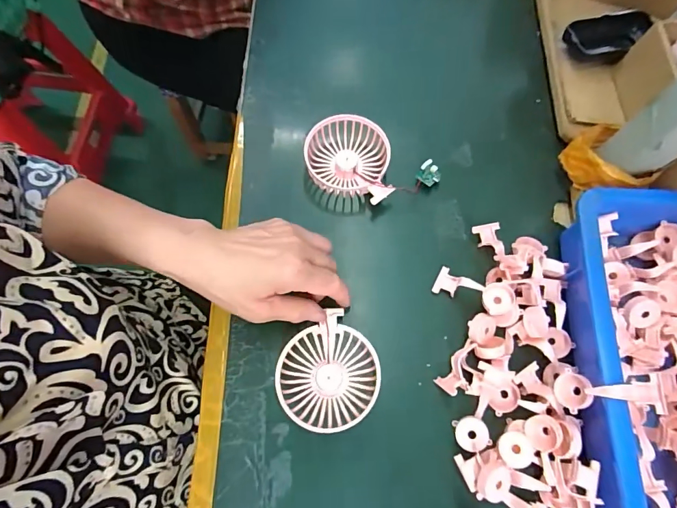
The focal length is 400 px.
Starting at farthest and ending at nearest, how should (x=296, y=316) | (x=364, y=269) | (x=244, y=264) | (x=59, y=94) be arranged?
(x=59, y=94) > (x=364, y=269) > (x=296, y=316) > (x=244, y=264)

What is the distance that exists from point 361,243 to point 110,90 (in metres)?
1.082

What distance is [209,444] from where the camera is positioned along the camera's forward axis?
1.174 feet

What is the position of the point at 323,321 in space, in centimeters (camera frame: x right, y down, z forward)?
(-1.3, 6.2, 37.0)

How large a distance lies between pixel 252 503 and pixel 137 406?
0.128 meters

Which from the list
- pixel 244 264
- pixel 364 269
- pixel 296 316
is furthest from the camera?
pixel 364 269

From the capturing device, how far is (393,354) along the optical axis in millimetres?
390

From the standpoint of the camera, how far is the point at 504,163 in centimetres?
45.3

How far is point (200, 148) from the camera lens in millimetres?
1219

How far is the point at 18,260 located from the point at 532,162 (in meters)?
0.473

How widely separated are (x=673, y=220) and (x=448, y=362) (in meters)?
0.259

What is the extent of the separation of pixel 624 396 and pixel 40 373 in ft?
1.296

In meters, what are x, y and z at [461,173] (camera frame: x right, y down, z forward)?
(0.140, -0.091, 0.450)

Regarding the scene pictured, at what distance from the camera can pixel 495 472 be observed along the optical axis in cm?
32.0

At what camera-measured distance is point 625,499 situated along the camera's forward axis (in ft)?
0.997

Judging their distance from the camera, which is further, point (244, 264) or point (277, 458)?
point (277, 458)

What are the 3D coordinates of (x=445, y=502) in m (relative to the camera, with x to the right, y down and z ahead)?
(0.090, 0.209, 0.335)

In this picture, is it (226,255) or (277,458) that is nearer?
(226,255)

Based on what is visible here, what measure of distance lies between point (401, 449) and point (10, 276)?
315mm

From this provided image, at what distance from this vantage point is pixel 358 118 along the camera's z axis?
43.4cm

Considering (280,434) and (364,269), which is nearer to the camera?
(280,434)

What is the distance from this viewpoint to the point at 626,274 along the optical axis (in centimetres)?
37.8

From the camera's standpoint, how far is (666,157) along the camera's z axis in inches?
14.38
